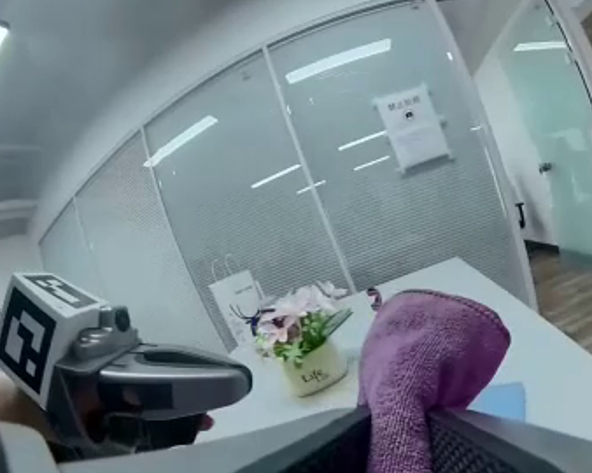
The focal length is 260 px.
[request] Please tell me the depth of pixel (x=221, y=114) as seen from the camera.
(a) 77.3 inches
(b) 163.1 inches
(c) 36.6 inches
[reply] a
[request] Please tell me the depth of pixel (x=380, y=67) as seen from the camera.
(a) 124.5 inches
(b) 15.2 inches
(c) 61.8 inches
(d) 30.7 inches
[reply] c
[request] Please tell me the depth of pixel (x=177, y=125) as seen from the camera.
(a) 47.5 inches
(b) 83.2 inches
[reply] b
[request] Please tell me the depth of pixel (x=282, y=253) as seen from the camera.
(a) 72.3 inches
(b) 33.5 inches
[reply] a
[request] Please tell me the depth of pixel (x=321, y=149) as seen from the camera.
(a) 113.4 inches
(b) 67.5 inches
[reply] b
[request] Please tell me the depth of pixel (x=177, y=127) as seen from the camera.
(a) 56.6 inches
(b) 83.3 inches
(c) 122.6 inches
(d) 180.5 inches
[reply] b
